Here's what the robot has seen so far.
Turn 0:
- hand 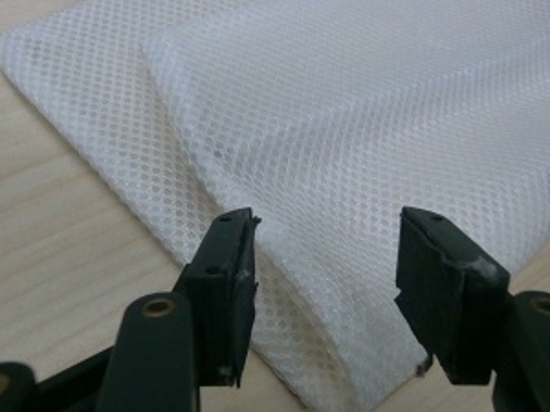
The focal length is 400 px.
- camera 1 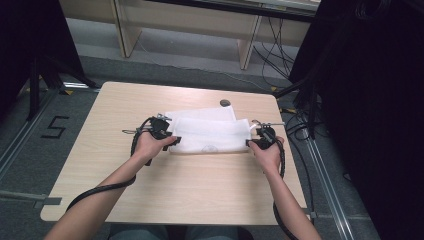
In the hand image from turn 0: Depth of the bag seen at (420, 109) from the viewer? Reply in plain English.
Seen from the camera, the bag seen at (420, 109) lies at a depth of 7.5 in.

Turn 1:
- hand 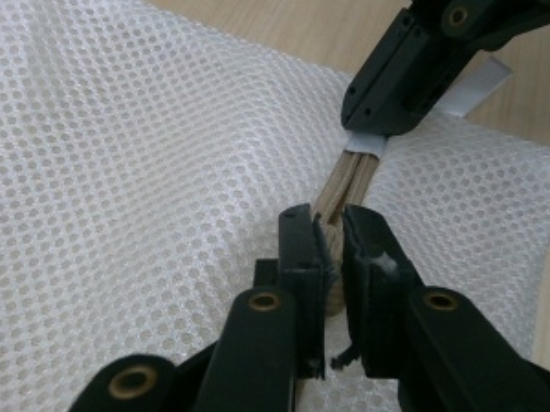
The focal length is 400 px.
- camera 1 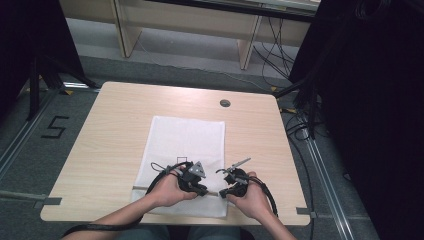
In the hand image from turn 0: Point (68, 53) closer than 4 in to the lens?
no

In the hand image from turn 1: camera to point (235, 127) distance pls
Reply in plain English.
Measured from the camera, point (235, 127) is 5.6 in away.

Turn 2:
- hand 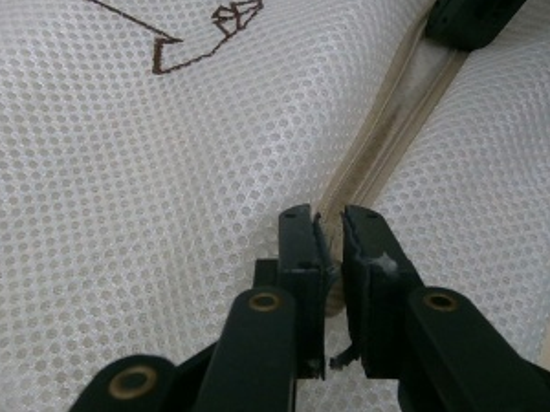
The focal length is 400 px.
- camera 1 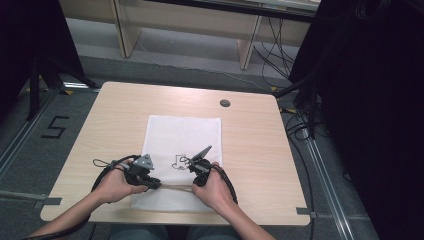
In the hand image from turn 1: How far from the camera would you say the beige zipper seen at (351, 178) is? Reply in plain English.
The beige zipper seen at (351, 178) has a depth from the camera of 5.1 in.

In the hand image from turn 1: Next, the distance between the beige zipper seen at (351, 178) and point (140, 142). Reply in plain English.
The distance separating the beige zipper seen at (351, 178) and point (140, 142) is roughly 2.9 in.

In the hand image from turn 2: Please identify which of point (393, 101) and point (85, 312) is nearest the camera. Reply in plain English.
From the camera's viewpoint, the closer of point (393, 101) and point (85, 312) is point (85, 312).

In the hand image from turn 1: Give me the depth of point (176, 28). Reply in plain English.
Judging by eye, point (176, 28) is 6.2 in from the camera.

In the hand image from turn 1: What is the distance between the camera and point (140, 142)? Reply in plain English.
Seen from the camera, point (140, 142) lies at a depth of 5.6 in.

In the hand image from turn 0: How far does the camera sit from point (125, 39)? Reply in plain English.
The distance from the camera to point (125, 39) comes out to 7.2 in.

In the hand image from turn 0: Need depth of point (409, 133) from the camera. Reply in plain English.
The z-distance from the camera to point (409, 133) is 7.3 in.

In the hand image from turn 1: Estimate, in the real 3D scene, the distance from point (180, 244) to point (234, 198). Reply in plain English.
The estimated distance from point (234, 198) to point (180, 244) is 0.8 in.

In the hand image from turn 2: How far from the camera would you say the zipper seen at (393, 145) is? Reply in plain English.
The zipper seen at (393, 145) appears at a camera distance of 5.6 in.

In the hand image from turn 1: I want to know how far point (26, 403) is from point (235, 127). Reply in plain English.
The distance separating point (26, 403) and point (235, 127) is roughly 4.0 in.

